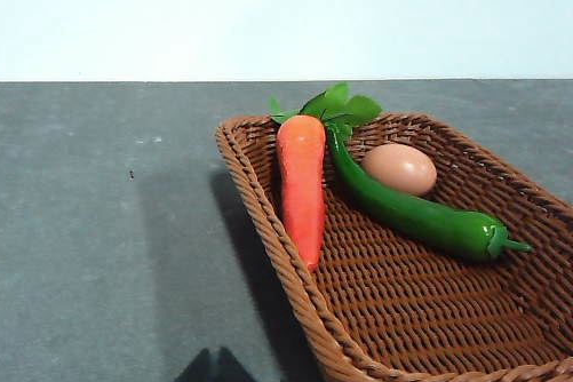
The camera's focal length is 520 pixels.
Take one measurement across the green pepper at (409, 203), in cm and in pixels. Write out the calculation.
Physical size: about 14.4 cm
Opposite edges: (333, 160), (497, 254)
Apparent size = sqrt((497 - 333)^2 + (254 - 160)^2) = 189 px
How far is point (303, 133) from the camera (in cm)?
39.7
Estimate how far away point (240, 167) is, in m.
0.357
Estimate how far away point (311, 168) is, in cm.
37.7
